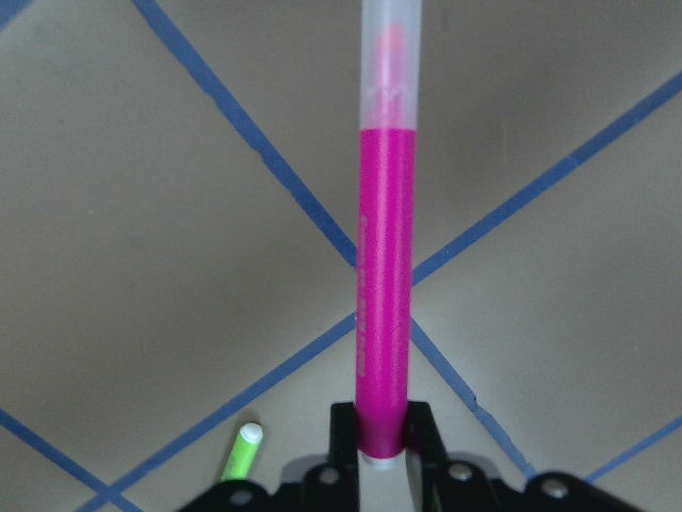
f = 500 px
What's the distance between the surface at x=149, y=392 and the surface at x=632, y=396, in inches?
13.3 inches
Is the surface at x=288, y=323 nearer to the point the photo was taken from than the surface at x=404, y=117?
nope
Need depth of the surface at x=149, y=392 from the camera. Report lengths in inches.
12.4 inches
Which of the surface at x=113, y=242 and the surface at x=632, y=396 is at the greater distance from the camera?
the surface at x=632, y=396
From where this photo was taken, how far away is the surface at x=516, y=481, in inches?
15.1 inches
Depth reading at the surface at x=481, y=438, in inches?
14.3 inches
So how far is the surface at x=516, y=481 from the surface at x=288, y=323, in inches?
8.9 inches
